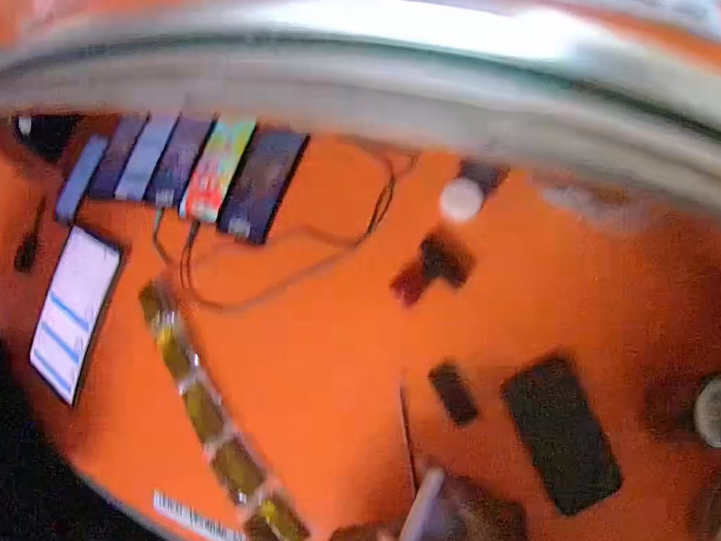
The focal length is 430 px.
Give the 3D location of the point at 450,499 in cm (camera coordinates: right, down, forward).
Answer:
(7.8, 22.6, 36.9)

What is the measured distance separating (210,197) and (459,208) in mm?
325

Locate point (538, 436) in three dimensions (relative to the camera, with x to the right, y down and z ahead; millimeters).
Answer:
(178, 174, 388)

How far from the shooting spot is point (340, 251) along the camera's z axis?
19.29 inches

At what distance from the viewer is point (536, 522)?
1.111ft

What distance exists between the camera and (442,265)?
0.458m

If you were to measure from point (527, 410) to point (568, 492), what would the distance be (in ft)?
0.330

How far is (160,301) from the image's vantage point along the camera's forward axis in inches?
19.85

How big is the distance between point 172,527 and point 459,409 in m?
0.407

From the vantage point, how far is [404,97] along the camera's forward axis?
6.95 inches

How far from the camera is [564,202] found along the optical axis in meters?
0.432

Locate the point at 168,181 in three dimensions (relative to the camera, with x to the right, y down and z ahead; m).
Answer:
(-0.284, -0.127, 0.564)

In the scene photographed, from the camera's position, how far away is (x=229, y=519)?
41.5 centimetres

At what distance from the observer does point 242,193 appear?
0.535m

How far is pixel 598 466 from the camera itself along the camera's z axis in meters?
0.353
